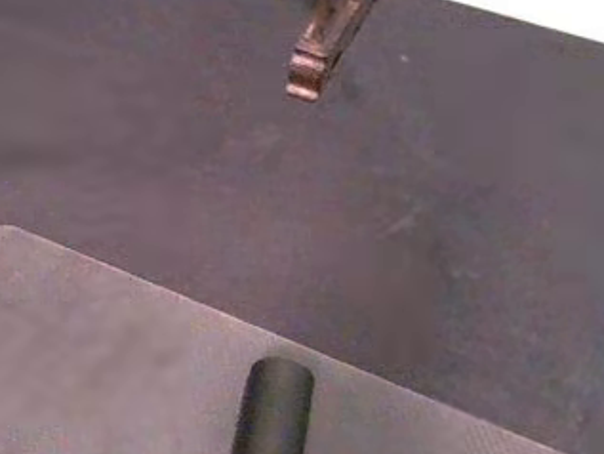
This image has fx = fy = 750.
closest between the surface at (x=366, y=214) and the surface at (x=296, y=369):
surface at (x=296, y=369)
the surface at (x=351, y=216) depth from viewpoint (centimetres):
27
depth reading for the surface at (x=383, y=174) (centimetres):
29
